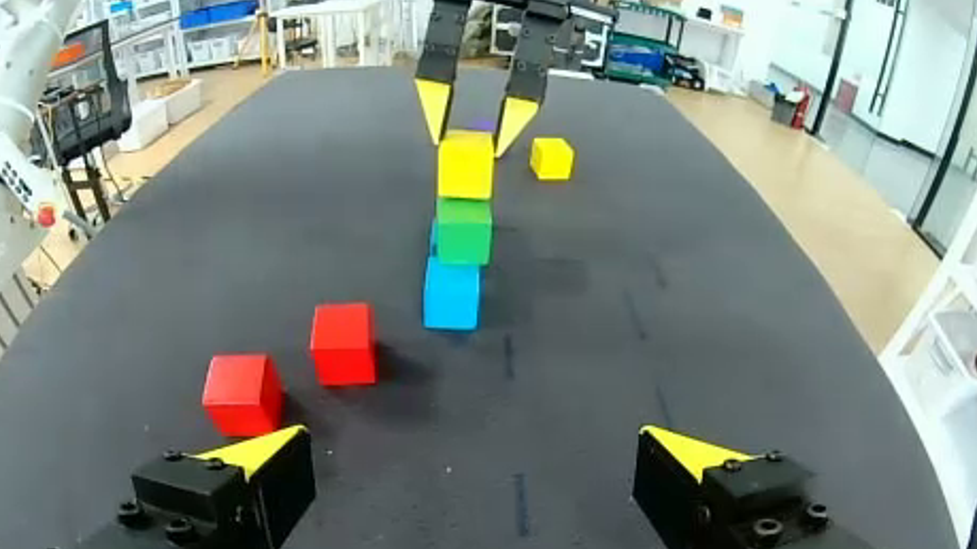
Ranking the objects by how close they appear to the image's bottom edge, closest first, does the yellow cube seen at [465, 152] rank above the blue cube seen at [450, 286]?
no
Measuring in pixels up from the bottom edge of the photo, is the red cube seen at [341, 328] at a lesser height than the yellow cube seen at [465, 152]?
yes
